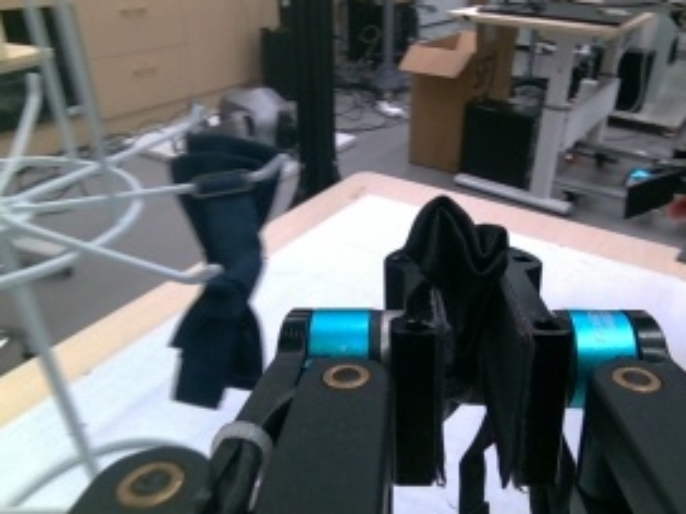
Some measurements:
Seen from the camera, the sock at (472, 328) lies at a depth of 0.10 meters.
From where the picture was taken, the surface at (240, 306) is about 0.19 meters away.
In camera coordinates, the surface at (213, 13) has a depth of 3.03 meters.
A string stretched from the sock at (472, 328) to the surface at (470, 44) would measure 2.38 meters.
